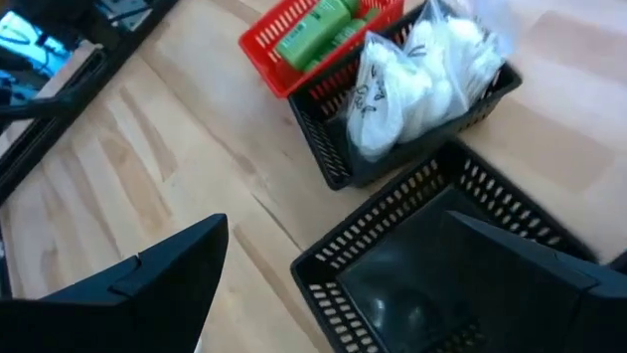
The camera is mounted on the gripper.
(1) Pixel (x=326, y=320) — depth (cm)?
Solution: 22.2 centimetres or so.
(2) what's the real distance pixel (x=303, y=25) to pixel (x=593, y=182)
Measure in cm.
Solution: Roughly 27.8 centimetres in a straight line.
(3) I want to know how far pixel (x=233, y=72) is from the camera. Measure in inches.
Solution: 16.9 inches, roughly.
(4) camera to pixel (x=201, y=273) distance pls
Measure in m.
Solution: Approximately 0.085 metres.
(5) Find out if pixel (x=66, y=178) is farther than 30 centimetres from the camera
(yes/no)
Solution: yes
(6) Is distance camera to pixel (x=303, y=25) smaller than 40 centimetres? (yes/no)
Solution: yes
